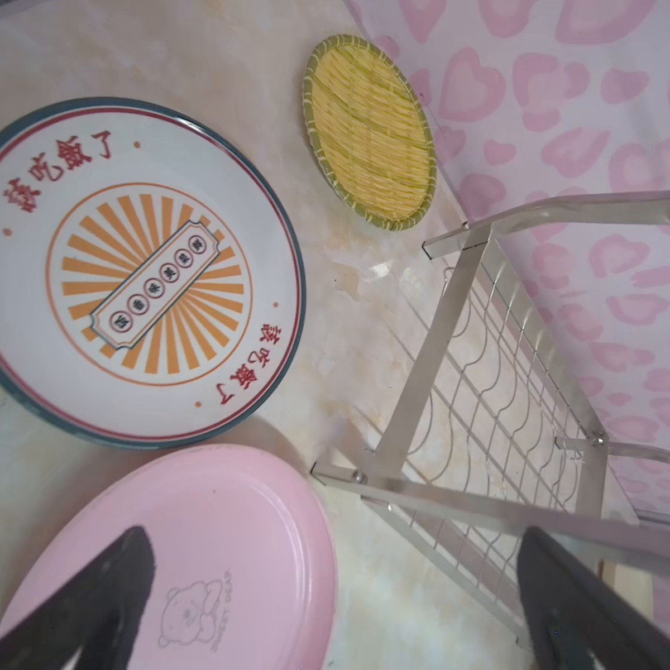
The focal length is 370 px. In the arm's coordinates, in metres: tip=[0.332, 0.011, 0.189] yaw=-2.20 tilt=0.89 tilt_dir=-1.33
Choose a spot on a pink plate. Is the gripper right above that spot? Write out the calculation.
Pink plate: at (228, 510)
Going straight down, the gripper lands at: (154, 469)
Error right in the picture ≈ 0.057 m
Error up in the picture ≈ -0.034 m
Picture right, in the arm's axes = (cos(yaw), sin(yaw)) = (cos(-2.20), sin(-2.20)) = (-0.589, -0.808)
Picture up, in the arm's axes = (-sin(yaw), cos(yaw)) = (0.808, -0.589)
Move = error right × picture right + error up × picture up = 0.057 × (-0.589, -0.808) + (-0.034) × (0.808, -0.589) = (-0.061, -0.026) m
Goal = tip + move = (0.332, 0.011) + (-0.061, -0.026) = (0.271, -0.015) m
Length of the move = √((-0.061)² + (-0.026)²) = 0.066 m
Lined up (within 0.02 m)? 0.066 ≥ 0.02, so no
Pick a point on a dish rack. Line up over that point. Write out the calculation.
Dish rack: at (484, 464)
Going straight down, the gripper lands at: (154, 469)
Error right in the picture ≈ 0.383 m
Error up in the picture ≈ -0.033 m
Picture right, in the arm's axes = (cos(yaw), sin(yaw)) = (cos(-2.20), sin(-2.20)) = (-0.589, -0.808)
Picture up, in the arm's axes = (-sin(yaw), cos(yaw)) = (0.808, -0.589)
Move = error right × picture right + error up × picture up = 0.383 × (-0.589, -0.808) + (-0.033) × (0.808, -0.589) = (-0.252, -0.290) m
Goal = tip + move = (0.332, 0.011) + (-0.252, -0.290) = (0.080, -0.279) m
Length of the move = √((-0.252)² + (-0.290)²) = 0.384 m
Lined up to begin with (within 0.02 m)? 0.384 ≥ 0.02, so no
